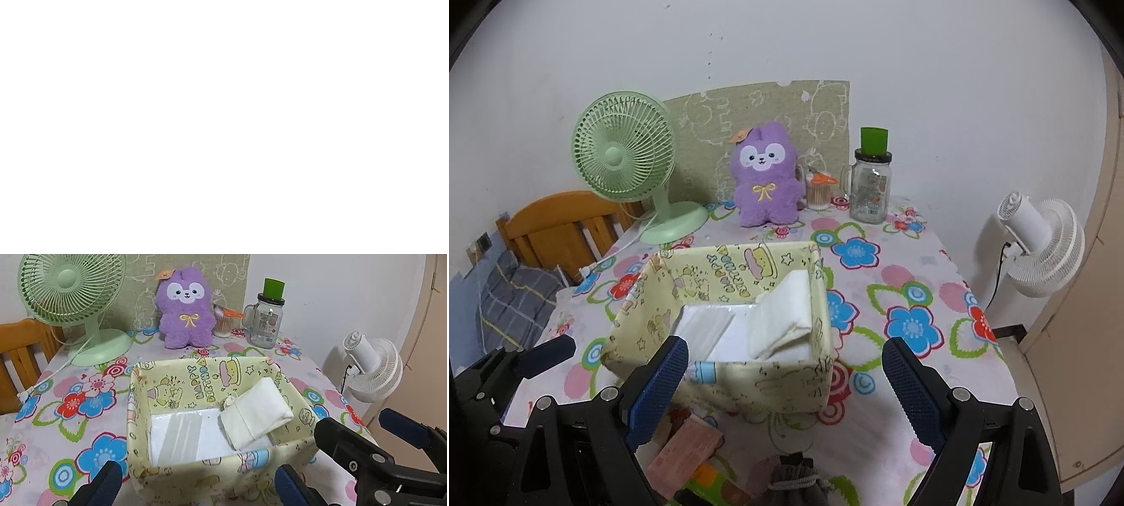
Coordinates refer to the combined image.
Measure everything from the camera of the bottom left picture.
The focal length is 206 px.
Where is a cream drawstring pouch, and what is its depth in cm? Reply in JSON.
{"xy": [256, 415], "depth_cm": 25.0}
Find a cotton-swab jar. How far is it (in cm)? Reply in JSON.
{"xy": [223, 323], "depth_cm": 51.9}
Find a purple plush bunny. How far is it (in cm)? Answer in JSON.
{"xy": [184, 306], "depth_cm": 43.9}
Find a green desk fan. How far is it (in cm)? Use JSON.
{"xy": [70, 282], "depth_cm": 25.4}
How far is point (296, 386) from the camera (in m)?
0.41
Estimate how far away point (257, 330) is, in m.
0.49
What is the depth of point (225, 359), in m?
0.27
